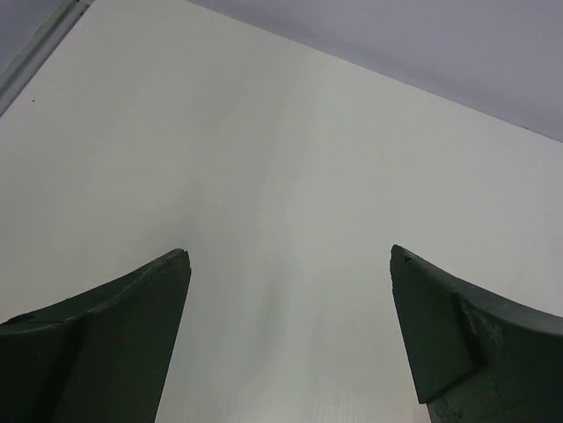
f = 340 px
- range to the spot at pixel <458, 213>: 453 millimeters.
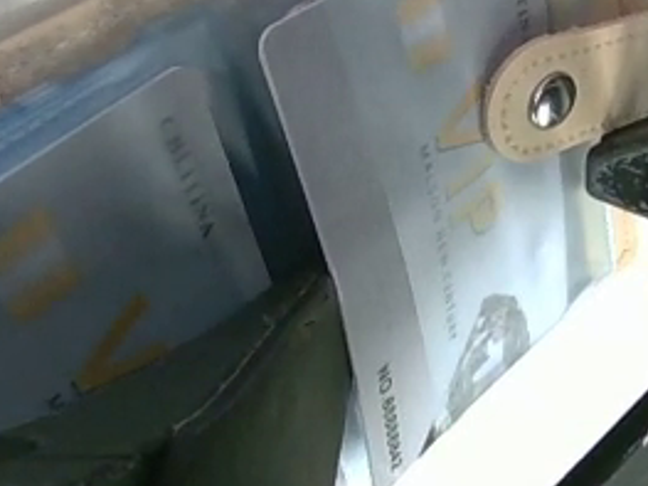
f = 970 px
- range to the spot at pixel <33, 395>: 122 millimeters.
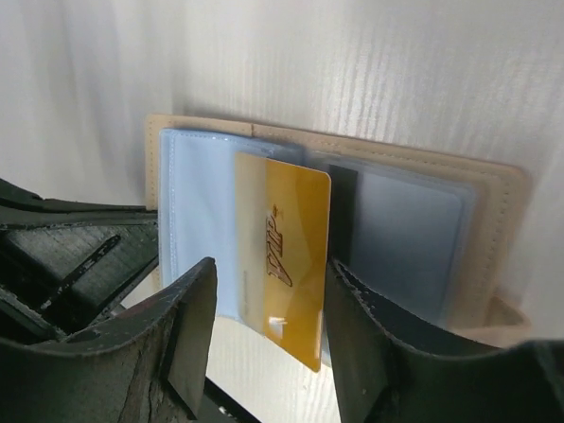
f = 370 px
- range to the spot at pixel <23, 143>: 382 millimeters.
